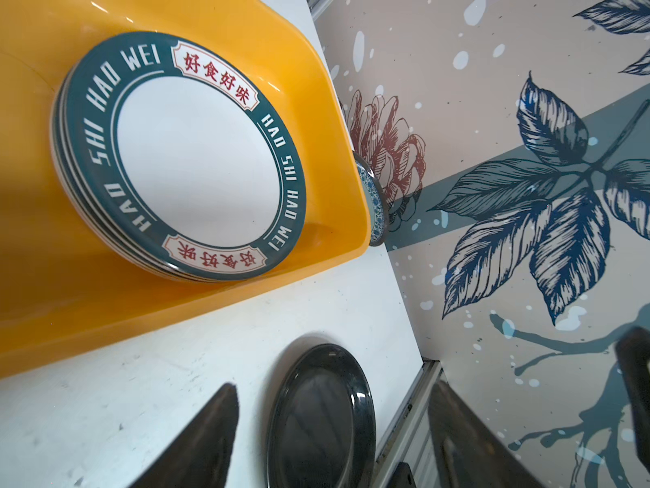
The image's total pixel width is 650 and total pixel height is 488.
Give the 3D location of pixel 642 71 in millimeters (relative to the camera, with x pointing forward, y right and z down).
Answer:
(304, 370, -188)

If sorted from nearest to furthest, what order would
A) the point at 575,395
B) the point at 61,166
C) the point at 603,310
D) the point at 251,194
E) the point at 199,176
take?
the point at 61,166
the point at 199,176
the point at 251,194
the point at 603,310
the point at 575,395

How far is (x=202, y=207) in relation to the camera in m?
0.197

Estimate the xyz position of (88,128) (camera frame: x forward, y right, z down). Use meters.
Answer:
(0.153, -0.129, -0.059)

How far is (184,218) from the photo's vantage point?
18.7cm

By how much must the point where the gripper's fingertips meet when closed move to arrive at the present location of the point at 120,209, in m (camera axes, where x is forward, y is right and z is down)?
(0.058, -0.116, -0.067)

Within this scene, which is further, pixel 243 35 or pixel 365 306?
pixel 365 306

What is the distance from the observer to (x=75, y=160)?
0.473 ft

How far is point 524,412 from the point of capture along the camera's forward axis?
454 mm

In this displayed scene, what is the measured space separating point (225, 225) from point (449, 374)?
512mm

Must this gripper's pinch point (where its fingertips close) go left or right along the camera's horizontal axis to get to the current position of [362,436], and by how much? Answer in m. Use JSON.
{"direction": "right", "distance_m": 0.038}

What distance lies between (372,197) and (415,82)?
7.82 inches

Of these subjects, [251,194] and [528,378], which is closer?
[251,194]

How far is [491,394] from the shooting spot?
0.483m

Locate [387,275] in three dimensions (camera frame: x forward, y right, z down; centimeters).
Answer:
(46.4, 10.7, 5.0)

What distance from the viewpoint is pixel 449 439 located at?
8.0 cm

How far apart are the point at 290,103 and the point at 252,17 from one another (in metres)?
0.097

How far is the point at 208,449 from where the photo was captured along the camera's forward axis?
0.075 m

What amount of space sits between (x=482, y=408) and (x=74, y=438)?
578 millimetres

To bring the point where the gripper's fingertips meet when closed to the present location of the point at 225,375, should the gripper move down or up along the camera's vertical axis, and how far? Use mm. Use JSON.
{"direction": "down", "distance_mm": 48}

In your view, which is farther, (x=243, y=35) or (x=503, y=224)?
(x=503, y=224)

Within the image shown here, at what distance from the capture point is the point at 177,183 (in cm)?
18.6

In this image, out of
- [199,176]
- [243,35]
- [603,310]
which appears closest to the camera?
[199,176]

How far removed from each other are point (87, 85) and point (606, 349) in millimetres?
606

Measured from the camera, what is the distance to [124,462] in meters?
0.165

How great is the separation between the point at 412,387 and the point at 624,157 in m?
0.406

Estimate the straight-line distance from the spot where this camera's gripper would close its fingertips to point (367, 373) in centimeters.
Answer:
28.6
